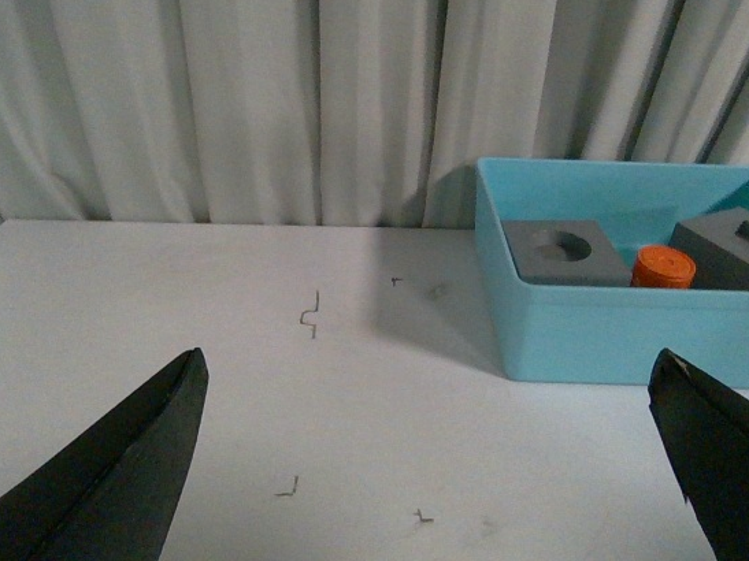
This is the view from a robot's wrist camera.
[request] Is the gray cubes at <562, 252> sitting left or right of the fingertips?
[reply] right
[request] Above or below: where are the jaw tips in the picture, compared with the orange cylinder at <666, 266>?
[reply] below
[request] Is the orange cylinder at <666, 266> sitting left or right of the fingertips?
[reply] right
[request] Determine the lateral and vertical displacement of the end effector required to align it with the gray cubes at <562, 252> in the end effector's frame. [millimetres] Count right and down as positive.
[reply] [165, 184]
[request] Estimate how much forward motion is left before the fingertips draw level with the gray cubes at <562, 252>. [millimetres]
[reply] 340
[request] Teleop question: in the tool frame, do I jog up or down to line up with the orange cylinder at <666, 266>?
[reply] down
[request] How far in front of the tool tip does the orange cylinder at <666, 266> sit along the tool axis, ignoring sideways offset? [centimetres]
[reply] 30.1
